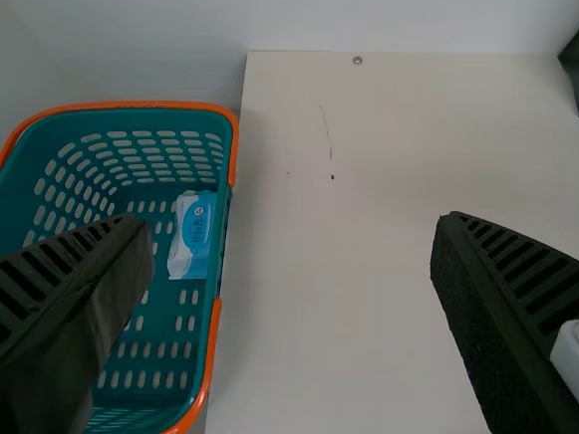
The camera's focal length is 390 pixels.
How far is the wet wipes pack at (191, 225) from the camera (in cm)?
57.2
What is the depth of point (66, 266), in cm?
8.8
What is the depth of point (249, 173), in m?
0.502
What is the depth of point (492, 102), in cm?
55.9
